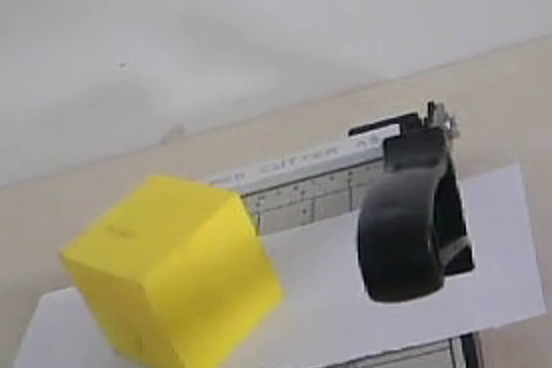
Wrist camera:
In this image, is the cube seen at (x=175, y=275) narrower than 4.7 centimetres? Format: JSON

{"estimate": false}

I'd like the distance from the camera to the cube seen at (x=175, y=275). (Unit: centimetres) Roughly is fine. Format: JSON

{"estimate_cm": 40}

